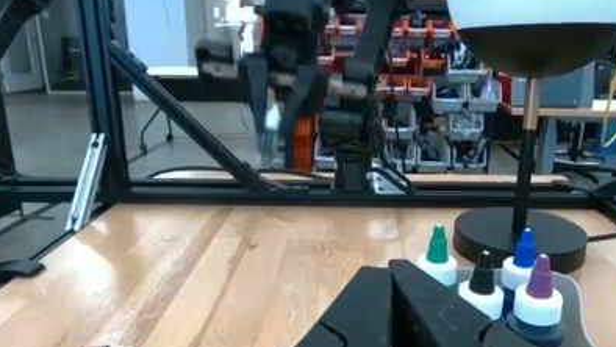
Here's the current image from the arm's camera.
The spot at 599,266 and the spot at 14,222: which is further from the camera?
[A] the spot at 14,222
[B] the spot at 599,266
A
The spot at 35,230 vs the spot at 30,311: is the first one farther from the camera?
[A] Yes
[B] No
A
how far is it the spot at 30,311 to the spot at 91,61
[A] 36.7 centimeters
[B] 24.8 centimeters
A
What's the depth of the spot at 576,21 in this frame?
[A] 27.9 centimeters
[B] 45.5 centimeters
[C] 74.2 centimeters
B
